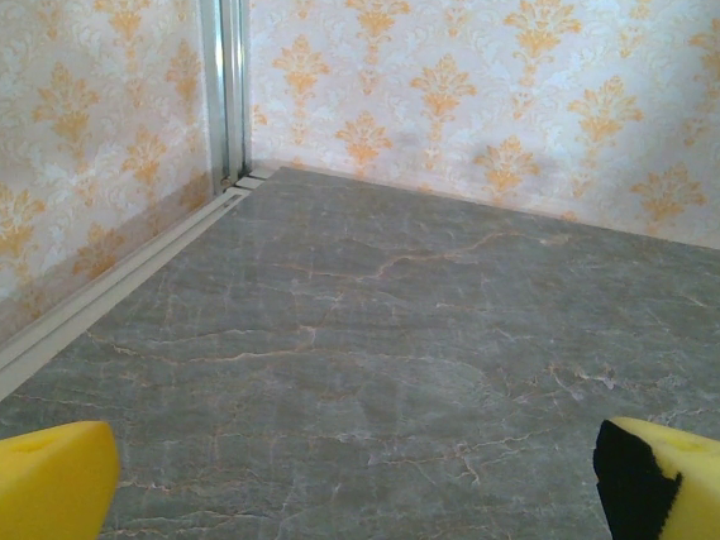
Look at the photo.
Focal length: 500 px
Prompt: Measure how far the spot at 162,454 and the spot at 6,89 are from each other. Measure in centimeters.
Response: Close to 24.7 centimeters.

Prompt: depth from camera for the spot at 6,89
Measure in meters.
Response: Around 0.297 meters.

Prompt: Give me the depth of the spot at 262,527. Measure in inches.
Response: Close to 7.9 inches.

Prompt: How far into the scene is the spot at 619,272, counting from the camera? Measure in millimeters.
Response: Close to 397 millimeters.

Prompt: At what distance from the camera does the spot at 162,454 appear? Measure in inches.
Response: Looks like 8.8 inches.

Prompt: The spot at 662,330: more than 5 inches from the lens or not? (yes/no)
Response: yes

